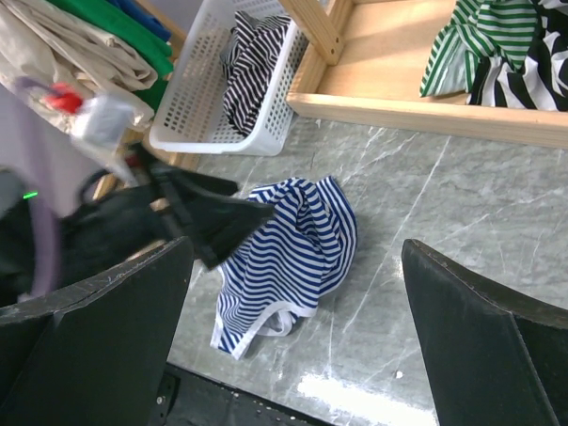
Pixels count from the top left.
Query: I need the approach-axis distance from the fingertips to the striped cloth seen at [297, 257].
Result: 15.3 centimetres
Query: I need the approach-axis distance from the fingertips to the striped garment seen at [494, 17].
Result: 31.9 centimetres
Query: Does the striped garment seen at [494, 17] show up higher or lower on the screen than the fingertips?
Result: higher
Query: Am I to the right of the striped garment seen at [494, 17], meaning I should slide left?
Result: no
